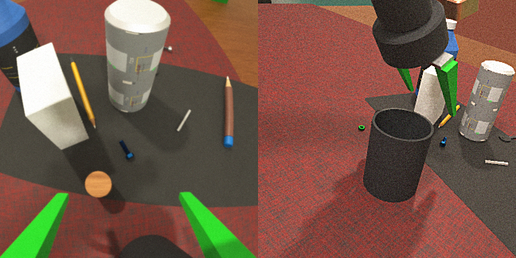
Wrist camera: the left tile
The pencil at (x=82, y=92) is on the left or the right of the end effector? left
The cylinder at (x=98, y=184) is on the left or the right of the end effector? left
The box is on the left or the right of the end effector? left
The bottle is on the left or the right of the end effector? left
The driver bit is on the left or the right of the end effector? right
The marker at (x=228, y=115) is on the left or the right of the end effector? right
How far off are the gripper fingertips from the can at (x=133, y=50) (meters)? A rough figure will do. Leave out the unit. 0.11
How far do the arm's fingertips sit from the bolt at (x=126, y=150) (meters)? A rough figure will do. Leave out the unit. 0.10
